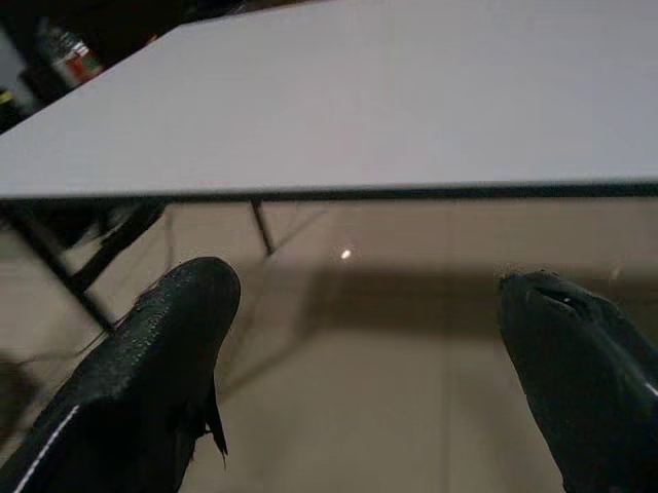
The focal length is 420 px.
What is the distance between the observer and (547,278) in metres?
0.081

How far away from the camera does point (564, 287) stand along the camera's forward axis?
7.7 cm

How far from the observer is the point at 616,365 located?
65 mm

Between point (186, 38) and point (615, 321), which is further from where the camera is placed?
point (186, 38)

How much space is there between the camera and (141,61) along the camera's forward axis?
32.94 inches

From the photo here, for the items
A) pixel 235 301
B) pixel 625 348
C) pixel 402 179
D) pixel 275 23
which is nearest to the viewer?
pixel 625 348

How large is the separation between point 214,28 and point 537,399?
0.968 meters

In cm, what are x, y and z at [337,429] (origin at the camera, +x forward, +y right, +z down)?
(82.7, 1.1, 36.4)

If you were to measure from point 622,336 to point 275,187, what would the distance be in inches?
13.05

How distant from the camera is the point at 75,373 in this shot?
0.206ft

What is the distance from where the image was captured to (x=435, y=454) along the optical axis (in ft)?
2.552

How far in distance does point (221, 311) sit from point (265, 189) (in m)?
0.300

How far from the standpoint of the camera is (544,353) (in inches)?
3.20

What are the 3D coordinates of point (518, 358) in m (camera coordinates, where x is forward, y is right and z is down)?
(0.090, 0.040, 0.024)

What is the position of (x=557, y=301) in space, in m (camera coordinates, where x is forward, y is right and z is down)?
(0.077, 0.042, 0.010)

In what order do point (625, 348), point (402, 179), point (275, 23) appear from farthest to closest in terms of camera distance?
point (275, 23)
point (402, 179)
point (625, 348)

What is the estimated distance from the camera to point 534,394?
0.274ft

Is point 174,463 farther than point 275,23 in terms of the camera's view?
No

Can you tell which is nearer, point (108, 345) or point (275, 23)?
point (108, 345)

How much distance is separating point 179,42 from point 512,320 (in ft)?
3.133

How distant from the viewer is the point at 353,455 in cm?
79.8

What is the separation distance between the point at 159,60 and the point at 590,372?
36.44 inches

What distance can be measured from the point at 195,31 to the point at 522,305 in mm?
981
